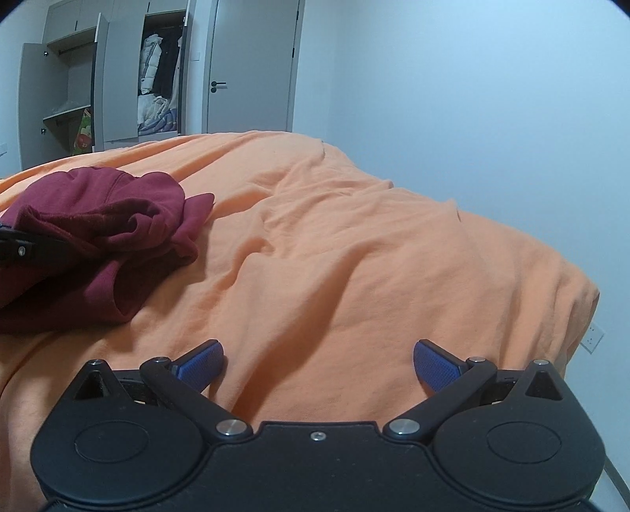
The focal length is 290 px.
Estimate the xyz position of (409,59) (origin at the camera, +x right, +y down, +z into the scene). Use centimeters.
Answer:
(55.4, -127.6, 139.8)

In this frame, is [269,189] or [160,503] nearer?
[160,503]

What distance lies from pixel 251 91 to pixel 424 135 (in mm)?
1813

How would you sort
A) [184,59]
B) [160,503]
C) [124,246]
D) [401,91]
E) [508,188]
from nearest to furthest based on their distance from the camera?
[160,503] → [124,246] → [508,188] → [401,91] → [184,59]

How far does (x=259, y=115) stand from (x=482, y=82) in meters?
2.15

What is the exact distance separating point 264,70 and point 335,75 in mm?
677

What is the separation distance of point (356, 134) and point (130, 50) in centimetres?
229.4

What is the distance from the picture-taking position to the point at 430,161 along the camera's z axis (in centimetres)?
145.7

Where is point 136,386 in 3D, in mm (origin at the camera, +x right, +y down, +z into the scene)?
(-58, 37, 77)

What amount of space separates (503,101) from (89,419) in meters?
1.39

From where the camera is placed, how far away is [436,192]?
1.45m

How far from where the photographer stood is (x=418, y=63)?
1.34 meters

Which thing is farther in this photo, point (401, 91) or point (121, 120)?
point (121, 120)

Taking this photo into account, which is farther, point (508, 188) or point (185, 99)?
point (185, 99)

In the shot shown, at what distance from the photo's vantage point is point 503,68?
836 mm

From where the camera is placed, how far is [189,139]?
29.34 inches

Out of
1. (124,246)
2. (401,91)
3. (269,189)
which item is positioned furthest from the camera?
(401,91)

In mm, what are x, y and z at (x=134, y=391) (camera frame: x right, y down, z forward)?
(-59, 39, 77)

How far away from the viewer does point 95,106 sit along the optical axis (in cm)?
173.5

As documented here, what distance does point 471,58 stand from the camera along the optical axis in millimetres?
976

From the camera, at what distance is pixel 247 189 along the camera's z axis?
38.1 centimetres

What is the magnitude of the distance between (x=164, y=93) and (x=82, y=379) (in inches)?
119.71

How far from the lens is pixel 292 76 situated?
7.980 ft
